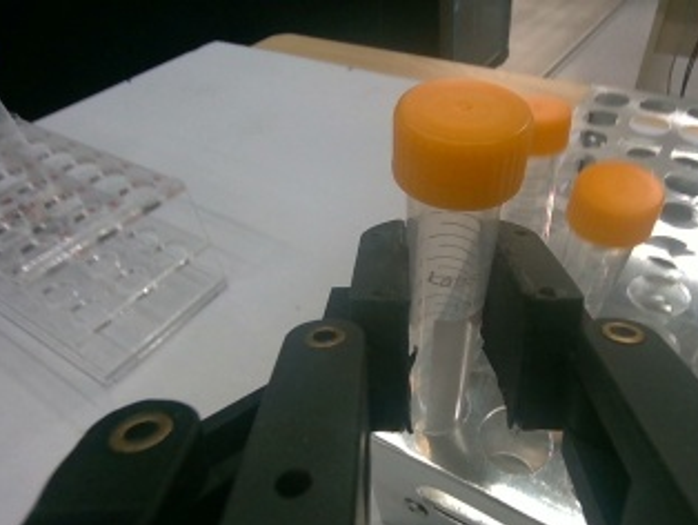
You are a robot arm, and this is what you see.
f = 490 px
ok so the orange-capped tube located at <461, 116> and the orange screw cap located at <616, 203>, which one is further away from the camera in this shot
I think the orange screw cap.
